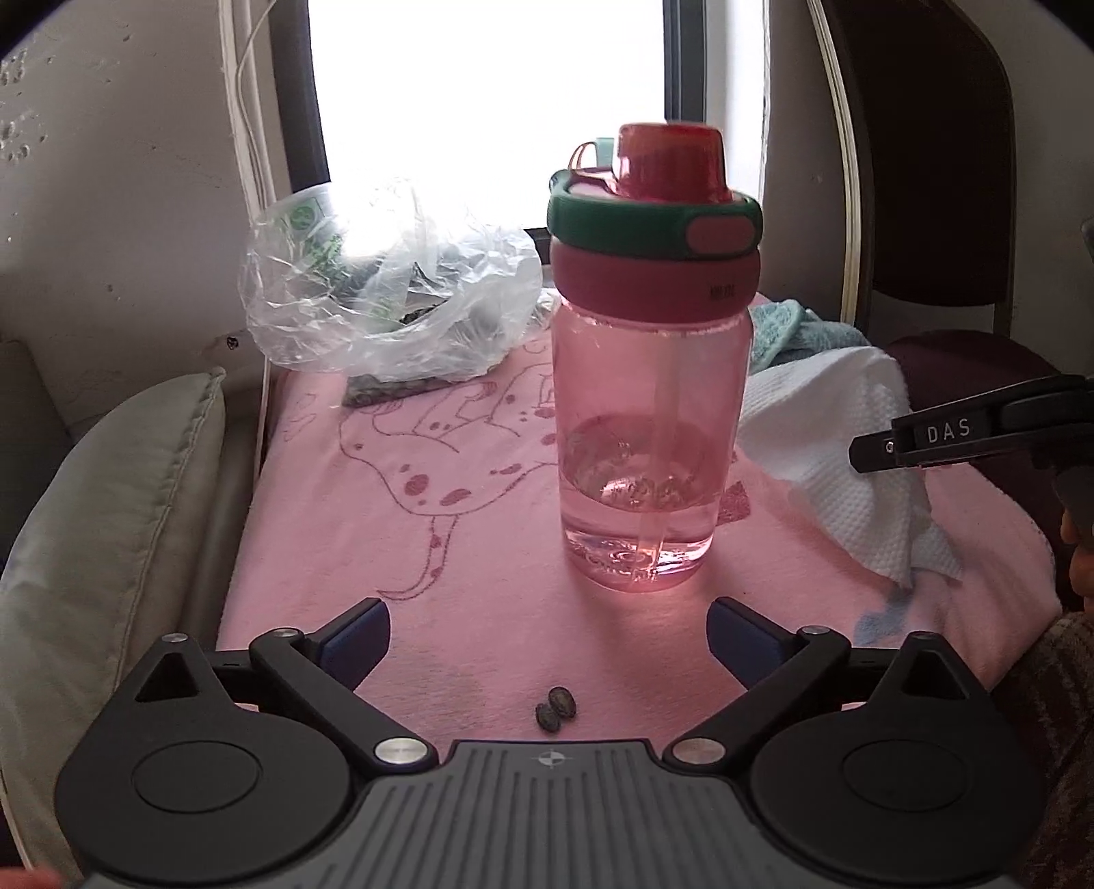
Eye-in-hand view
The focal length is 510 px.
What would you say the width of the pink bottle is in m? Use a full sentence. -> A gripper closing on the pink bottle needs an opening of about 0.065 m.
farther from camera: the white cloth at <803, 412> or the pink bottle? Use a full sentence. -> Checking the white cloth at <803, 412> against the pink bottle, the farther from the camera turns out to be the white cloth.
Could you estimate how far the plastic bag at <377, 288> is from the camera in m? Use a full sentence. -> From where the picture was taken, the plastic bag at <377, 288> is about 0.339 m away.
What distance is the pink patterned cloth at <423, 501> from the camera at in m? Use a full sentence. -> The pink patterned cloth at <423, 501> sits 0.267 m from the camera.
